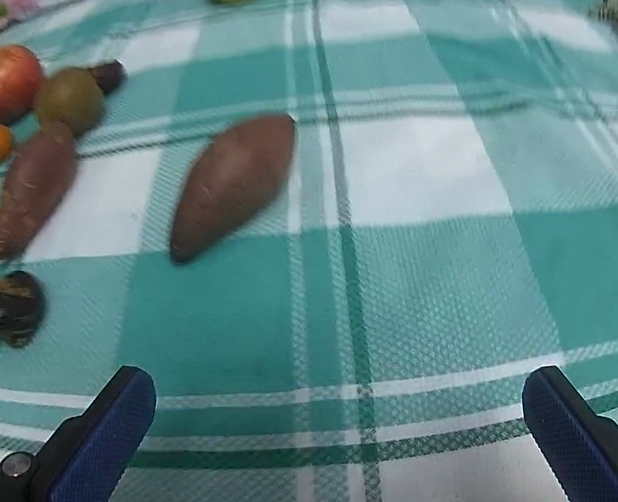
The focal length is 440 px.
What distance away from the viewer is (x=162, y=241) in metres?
0.197

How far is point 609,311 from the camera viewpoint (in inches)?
5.97

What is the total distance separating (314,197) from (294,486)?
127mm

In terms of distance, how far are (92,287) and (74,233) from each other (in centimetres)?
4.1

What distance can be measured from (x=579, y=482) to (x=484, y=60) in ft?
0.899

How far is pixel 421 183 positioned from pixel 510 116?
83 millimetres

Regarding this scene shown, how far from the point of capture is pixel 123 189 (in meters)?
0.222

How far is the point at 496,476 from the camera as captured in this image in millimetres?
123

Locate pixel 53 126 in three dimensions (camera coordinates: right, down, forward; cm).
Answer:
(-15.2, -7.2, 21.7)

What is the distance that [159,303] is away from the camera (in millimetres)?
177

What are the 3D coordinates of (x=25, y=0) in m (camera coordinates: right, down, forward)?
(-0.406, -0.346, 0.439)

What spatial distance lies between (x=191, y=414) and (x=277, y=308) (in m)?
0.054

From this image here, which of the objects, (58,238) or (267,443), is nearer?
(267,443)

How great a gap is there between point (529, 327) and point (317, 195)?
0.366 feet

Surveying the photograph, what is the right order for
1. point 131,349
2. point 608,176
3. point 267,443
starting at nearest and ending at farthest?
point 267,443, point 131,349, point 608,176

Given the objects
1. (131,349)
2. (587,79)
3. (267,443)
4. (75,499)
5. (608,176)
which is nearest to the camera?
(75,499)

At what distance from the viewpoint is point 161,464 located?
0.447 feet

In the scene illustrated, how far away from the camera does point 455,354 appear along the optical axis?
152 mm

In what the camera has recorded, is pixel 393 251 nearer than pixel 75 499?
No

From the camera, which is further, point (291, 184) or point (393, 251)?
point (291, 184)

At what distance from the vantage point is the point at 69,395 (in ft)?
0.508

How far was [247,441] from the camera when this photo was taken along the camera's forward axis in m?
0.140

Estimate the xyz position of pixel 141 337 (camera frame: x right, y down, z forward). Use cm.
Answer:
(-6.9, 3.6, 16.8)
